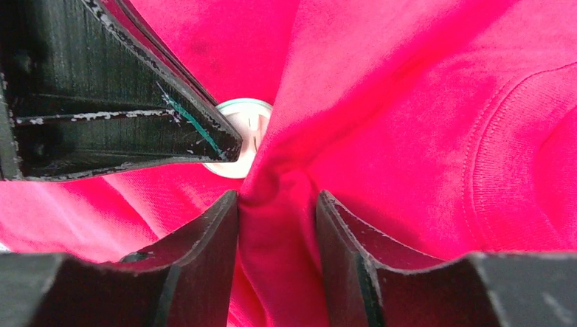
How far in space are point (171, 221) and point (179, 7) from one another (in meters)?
0.13

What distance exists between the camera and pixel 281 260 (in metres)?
0.14

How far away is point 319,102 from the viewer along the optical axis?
0.13 metres

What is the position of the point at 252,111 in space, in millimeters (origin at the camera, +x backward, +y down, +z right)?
(-137, -22, -15)

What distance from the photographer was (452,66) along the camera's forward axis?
147mm

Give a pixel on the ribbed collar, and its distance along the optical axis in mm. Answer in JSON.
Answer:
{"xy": [486, 167], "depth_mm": 132}

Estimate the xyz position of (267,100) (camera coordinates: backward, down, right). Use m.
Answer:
(-0.168, -0.034, -0.011)

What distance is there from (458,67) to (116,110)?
0.472ft

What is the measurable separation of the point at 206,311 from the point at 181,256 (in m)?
0.01

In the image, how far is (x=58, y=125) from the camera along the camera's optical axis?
0.10 m

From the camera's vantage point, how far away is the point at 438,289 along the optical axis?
40 mm

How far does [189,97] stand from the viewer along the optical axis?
116 mm

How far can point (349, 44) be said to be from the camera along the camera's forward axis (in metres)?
0.14

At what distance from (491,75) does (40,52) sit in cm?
17.0

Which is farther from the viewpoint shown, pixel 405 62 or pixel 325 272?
pixel 405 62

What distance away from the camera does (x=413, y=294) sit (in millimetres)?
46

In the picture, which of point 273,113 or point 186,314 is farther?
point 273,113

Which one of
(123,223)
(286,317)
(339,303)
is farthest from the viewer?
(123,223)
